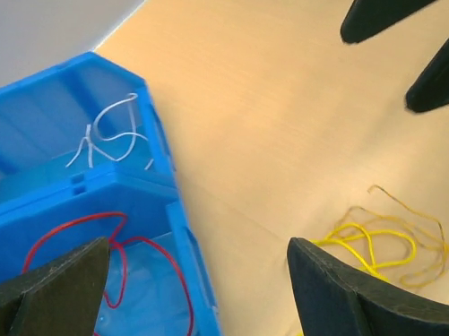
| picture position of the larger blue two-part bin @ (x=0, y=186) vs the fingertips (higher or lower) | higher |
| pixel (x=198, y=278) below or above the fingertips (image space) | below |
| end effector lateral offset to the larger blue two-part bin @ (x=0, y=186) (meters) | left by 0.252 |
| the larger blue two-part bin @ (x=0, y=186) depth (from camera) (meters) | 0.426 |
